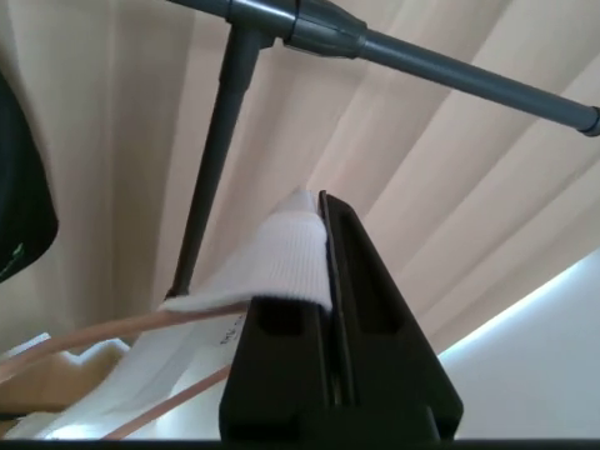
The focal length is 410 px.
**At what distance from the camera does the spot at (x=30, y=381) appear?
(A) 110.8 centimeters
(B) 27.6 centimeters
(C) 55.3 centimeters
(D) 13.8 centimeters**
(A)

**I want to know how far the spot at (x=108, y=65) is from the camera.
(A) 124.4 centimeters
(B) 55.5 centimeters
(C) 83.1 centimeters**
(B)

**Checking: how far is the spot at (x=516, y=421) from my camera right now?
(A) 121.0 centimeters
(B) 220.5 centimeters**
(A)

